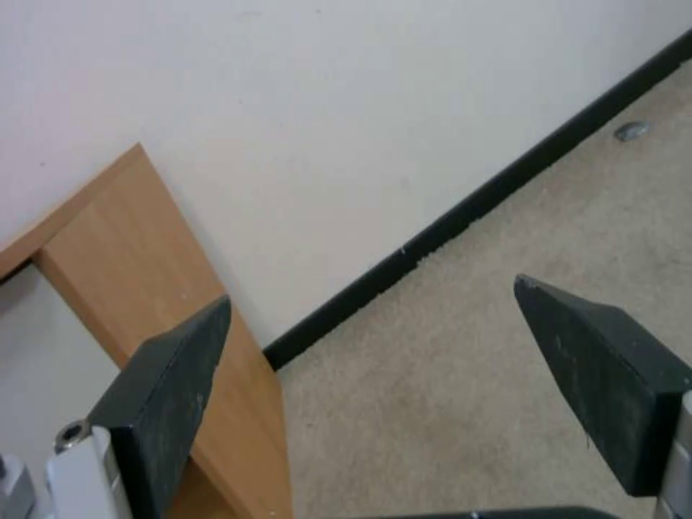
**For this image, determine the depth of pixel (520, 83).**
77.7 centimetres

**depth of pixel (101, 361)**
34.8 centimetres

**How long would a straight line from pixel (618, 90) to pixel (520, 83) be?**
29.3 centimetres

